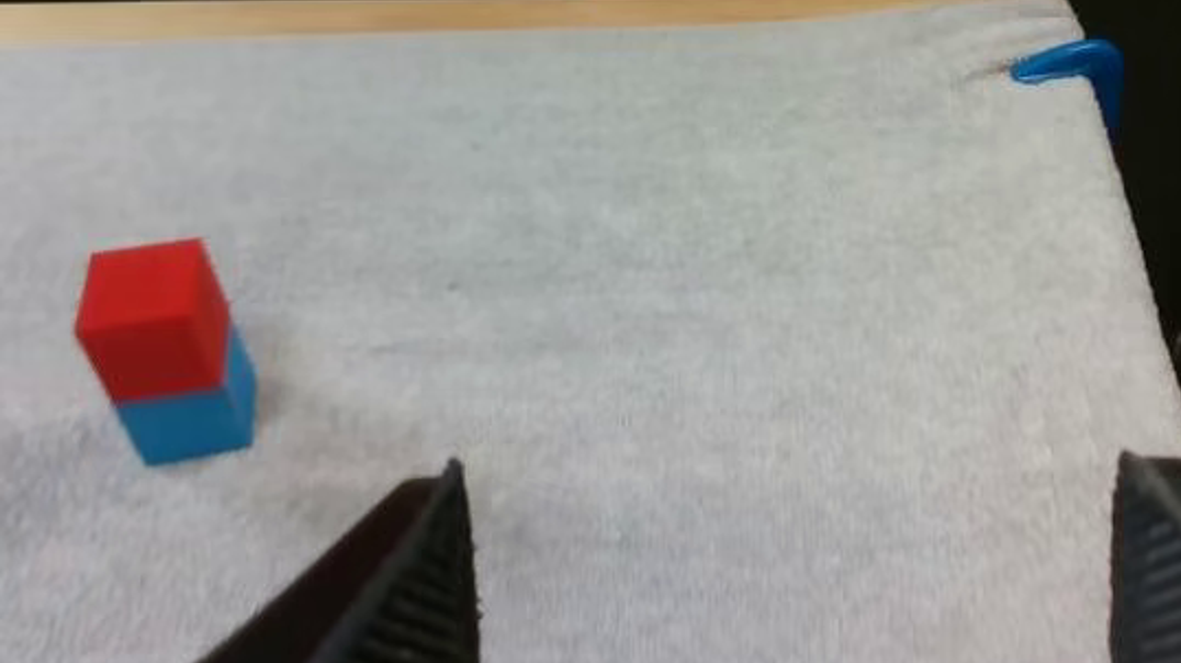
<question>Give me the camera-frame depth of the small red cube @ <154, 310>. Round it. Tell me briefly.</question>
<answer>The small red cube @ <154, 310> is at a depth of 46cm.</answer>
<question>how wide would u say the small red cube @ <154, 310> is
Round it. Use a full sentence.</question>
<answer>To fit around the small red cube @ <154, 310>, the fingers should spread 5cm.</answer>
